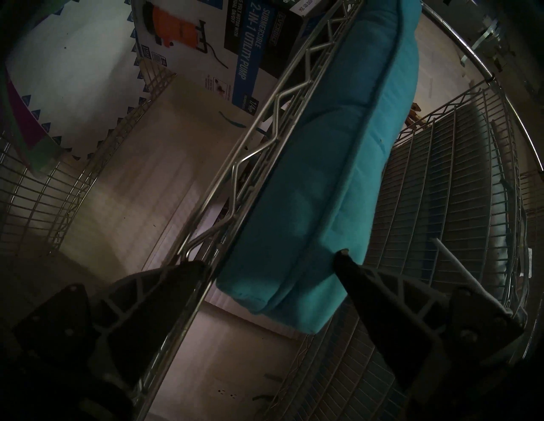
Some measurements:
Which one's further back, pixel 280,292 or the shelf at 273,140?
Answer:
The shelf at 273,140.
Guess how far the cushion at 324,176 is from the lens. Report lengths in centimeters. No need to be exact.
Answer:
12 cm.
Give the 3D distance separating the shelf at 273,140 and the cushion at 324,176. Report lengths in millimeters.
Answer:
44 mm.
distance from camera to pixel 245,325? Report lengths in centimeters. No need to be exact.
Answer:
62 cm.
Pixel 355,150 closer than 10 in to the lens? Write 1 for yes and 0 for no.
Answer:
1
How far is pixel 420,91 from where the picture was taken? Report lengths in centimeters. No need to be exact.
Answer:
100 cm.
